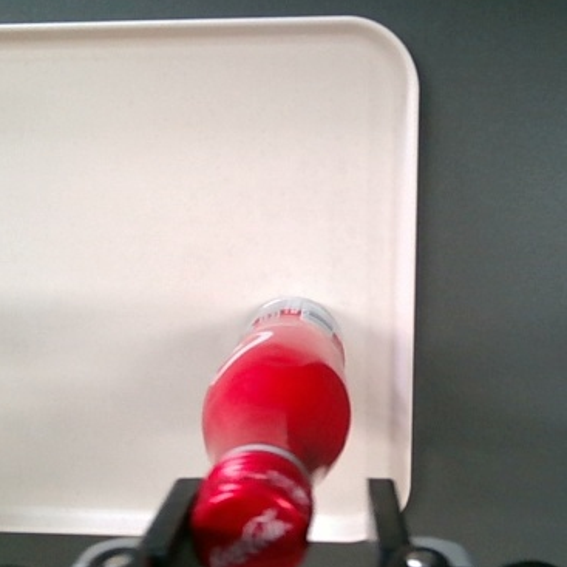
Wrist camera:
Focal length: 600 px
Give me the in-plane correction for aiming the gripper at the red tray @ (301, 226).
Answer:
not in this picture
